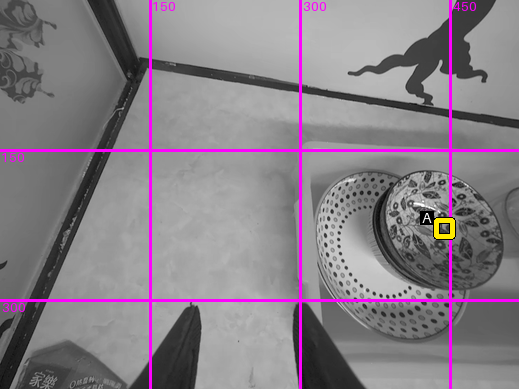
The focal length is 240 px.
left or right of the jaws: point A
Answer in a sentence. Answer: Point A lies to the gripper's right.
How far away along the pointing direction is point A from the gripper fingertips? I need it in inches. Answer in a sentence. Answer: Along where the gripper points, the separation between its tips and point A is 6.7 inches.
